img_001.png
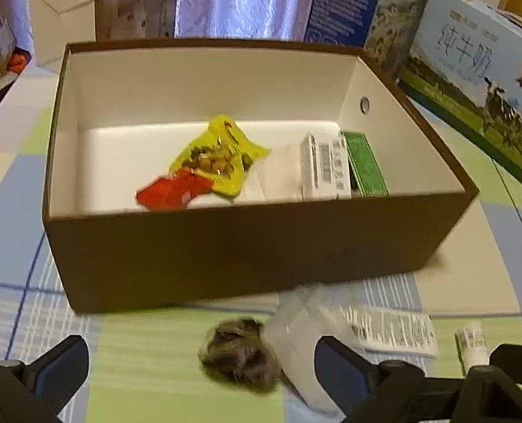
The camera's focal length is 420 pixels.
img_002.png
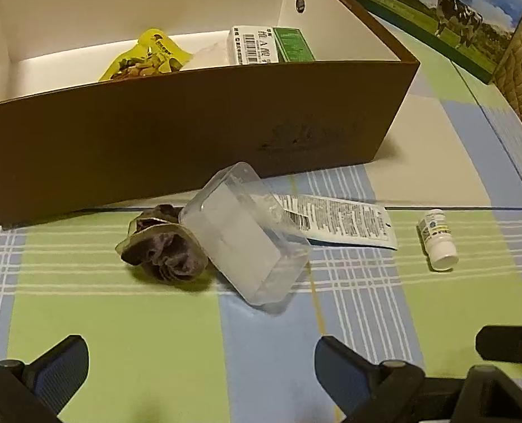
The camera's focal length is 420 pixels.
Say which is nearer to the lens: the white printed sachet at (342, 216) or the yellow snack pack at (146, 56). The white printed sachet.
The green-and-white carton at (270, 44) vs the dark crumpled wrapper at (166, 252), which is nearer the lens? The dark crumpled wrapper.
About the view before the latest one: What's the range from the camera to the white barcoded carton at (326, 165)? About 38.3cm.
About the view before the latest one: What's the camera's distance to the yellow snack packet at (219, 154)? About 43.4cm.
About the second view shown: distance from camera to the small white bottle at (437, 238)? About 32.5cm.
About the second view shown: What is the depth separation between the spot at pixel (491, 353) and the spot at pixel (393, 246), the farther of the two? About 14.8cm.
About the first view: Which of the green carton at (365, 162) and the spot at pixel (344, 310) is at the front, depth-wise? The spot at pixel (344, 310).
